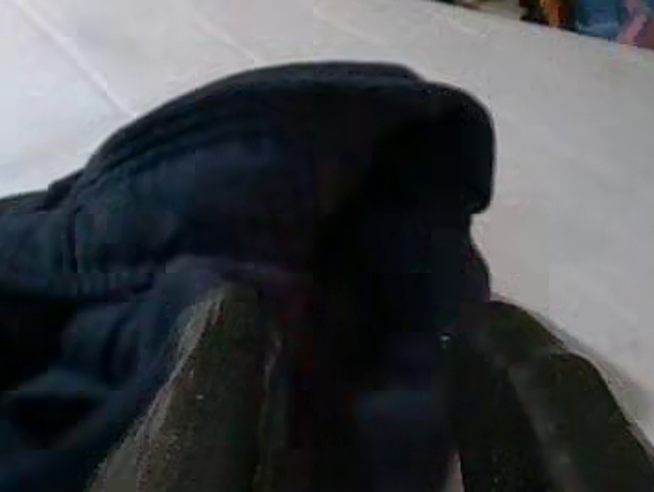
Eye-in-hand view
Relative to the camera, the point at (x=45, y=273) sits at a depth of 18.3 cm.
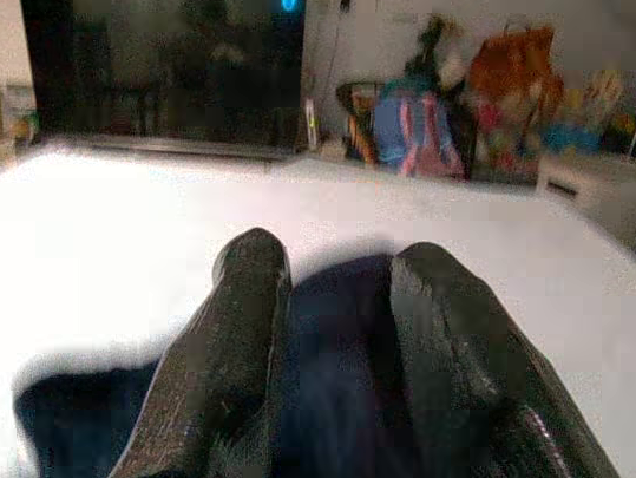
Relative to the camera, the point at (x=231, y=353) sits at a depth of 6.2 cm.
